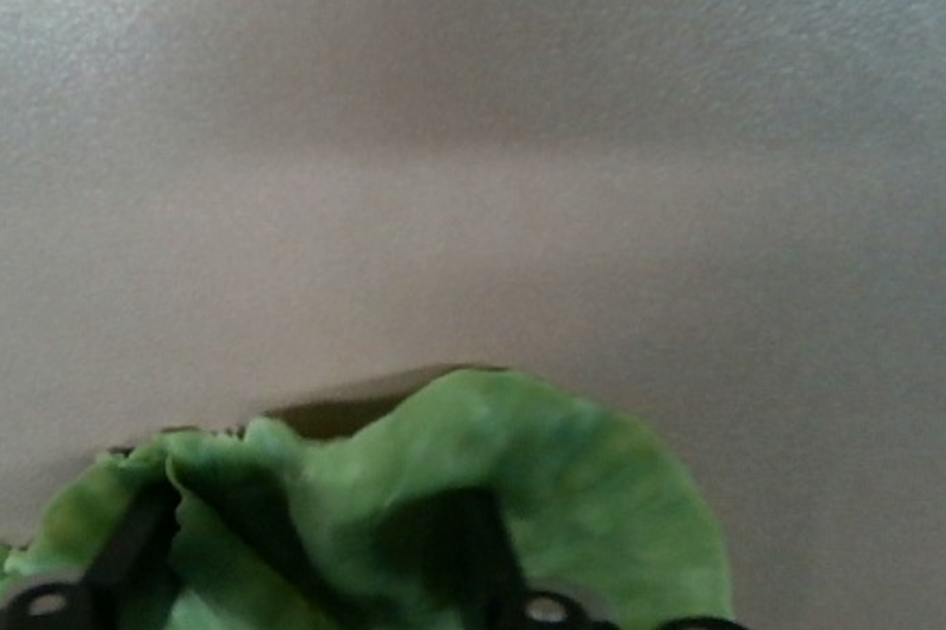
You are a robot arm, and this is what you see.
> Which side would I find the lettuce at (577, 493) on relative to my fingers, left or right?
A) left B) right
B) right
